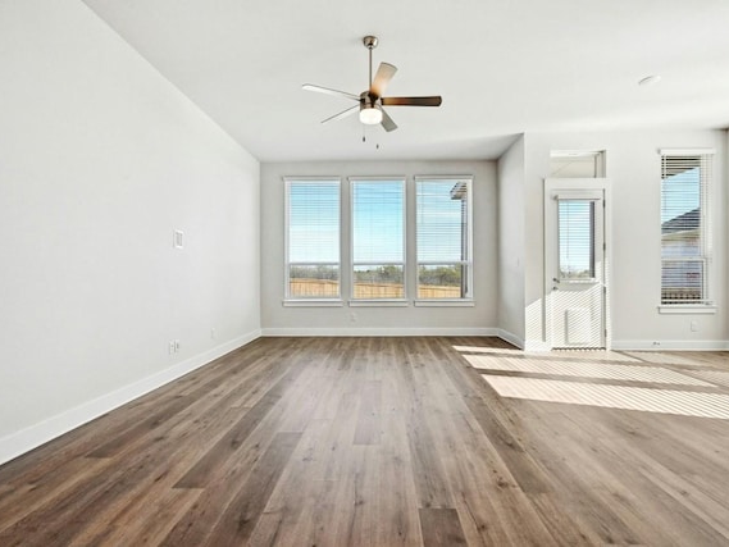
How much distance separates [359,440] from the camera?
7.71ft

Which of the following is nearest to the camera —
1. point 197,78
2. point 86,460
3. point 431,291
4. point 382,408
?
point 86,460

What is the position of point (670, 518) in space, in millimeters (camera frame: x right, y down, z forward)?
(1200, 958, 1532)

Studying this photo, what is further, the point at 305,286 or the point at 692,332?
the point at 305,286

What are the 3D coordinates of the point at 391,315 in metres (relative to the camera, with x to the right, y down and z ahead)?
(0.46, 0.71, 6.68)

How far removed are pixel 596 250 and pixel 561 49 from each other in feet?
9.30

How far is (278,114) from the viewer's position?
4663 millimetres

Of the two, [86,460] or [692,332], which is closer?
[86,460]

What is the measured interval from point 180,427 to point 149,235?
175 cm

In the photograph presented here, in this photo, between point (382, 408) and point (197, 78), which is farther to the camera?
point (197, 78)

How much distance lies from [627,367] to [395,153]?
13.9 ft

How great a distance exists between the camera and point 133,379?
3.27 metres

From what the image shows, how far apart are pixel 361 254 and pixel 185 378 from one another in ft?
11.7

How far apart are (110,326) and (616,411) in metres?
3.75

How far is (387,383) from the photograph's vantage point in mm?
3605

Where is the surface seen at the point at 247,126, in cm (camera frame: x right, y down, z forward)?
(-146, -185, 505)

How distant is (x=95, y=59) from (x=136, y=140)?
629mm

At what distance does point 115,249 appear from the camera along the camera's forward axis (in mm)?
3071

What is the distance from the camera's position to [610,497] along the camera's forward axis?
169 cm

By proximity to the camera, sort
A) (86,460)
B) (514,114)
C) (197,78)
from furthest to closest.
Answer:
(514,114), (197,78), (86,460)

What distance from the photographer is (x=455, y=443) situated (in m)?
2.27

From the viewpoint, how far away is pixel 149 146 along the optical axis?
3.54 metres

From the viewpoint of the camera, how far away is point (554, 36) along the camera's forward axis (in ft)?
10.3
